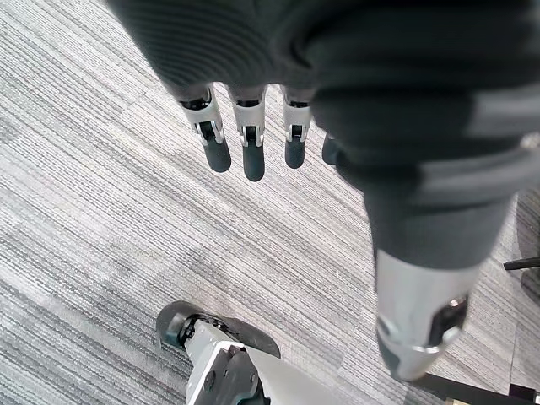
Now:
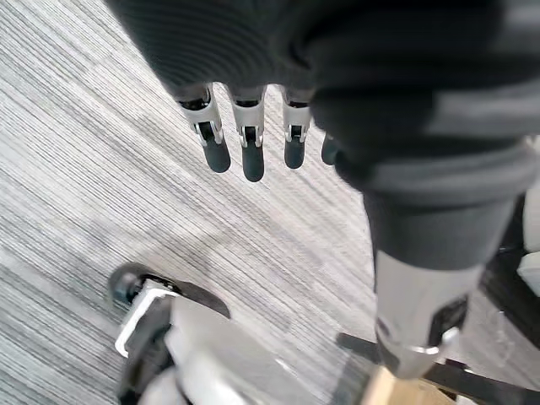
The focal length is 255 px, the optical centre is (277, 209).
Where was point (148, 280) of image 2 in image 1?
[198, 321]
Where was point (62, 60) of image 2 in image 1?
[98, 102]
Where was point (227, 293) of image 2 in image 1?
[273, 327]
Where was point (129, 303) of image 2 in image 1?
[181, 347]
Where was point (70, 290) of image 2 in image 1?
[119, 335]
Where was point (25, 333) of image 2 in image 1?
[77, 385]
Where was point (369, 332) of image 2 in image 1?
hidden
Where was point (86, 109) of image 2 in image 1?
[125, 149]
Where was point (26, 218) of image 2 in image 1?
[73, 263]
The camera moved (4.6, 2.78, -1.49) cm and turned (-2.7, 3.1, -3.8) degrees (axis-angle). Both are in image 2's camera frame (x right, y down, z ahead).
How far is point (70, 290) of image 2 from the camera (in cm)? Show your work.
Match in image 1: (119, 335)
Lens distortion: small
With the camera's turn undone = (119, 335) rotated by (2.7, -3.1, 3.8) degrees = (95, 313)
Parallax in x = 95 - 70 = 25 px
Pixels from centre = 95 - 277 = -182 px
Depth = (focal length * move right - pixels from centre * move ahead) / parallax = (255 * 4.6 - (-182) * (-1.49)) / 25 = (1173 - 271.18) / 25 = 901.82 / 25 = 36.1 cm
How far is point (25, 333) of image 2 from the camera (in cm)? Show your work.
Match in image 1: (77, 385)
Lens distortion: small
With the camera's turn undone = (77, 385) rotated by (2.7, -3.1, 3.8) degrees = (49, 361)
Parallax in y = 361 - 333 = 28 px
Pixels from centre = 361 - 209 = 152 px
Depth = (focal length * move down - pixels from centre * move ahead) / parallax = (255 * 2.78 - 152 * (-1.49)) / 28 = (708.9 - (-226.48)) / 28 = 935.38 / 28 = 33.4 cm
